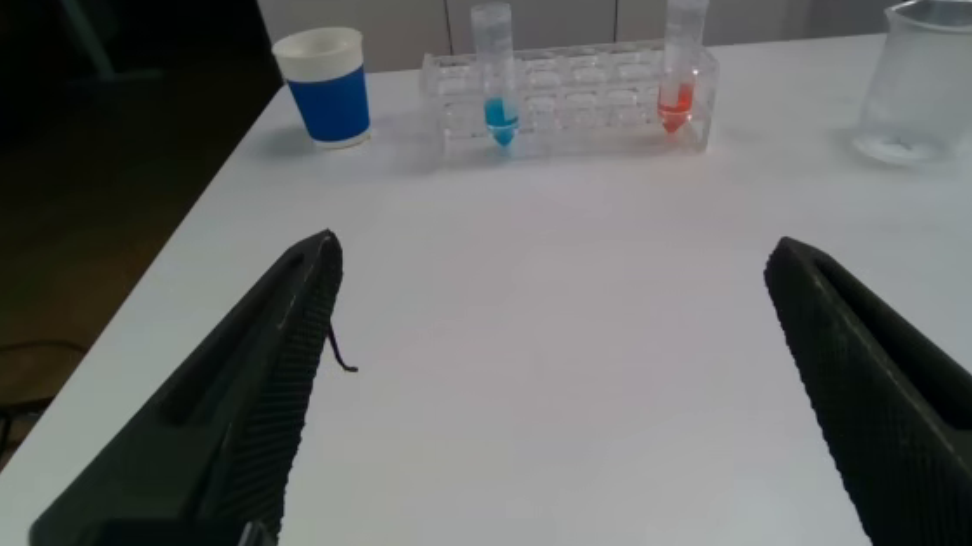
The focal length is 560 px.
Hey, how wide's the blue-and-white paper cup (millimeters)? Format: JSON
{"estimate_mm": 63}
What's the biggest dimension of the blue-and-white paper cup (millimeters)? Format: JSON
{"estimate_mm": 106}
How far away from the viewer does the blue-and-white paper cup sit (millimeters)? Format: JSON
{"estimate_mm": 467}
